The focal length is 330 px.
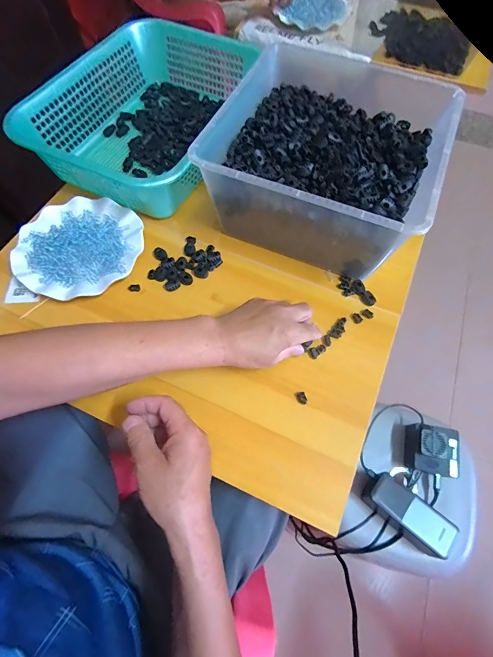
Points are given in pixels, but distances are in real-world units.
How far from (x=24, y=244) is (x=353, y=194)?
48.2 cm

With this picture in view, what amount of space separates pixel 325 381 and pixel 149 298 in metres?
0.278

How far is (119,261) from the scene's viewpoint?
484 mm

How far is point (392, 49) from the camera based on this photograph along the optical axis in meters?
0.743

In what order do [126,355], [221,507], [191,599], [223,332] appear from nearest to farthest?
[191,599] < [126,355] < [223,332] < [221,507]

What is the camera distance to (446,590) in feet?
2.543

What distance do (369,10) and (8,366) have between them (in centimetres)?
114.2

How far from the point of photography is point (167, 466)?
28.6 cm

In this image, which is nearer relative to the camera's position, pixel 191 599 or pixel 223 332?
pixel 191 599

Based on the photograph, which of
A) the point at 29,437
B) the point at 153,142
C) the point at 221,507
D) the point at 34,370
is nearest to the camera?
the point at 34,370

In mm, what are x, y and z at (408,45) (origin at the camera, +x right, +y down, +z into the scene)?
(359, -626, 730)

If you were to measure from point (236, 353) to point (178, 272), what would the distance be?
19.2 centimetres

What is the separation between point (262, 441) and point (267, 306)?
0.165 m

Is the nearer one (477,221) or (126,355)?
(126,355)

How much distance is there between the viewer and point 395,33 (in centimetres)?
74.6

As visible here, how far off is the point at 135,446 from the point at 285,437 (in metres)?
0.176

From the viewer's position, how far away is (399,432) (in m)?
0.585

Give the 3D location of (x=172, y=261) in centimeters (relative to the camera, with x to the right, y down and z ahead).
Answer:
(-11.2, -10.2, 49.7)

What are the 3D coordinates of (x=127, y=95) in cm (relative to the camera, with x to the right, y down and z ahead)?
(-23.2, -45.5, 64.8)

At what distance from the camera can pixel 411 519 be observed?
48.8 centimetres

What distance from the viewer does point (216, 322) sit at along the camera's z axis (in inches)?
14.48

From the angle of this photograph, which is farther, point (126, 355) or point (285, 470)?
point (285, 470)

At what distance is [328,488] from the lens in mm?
365
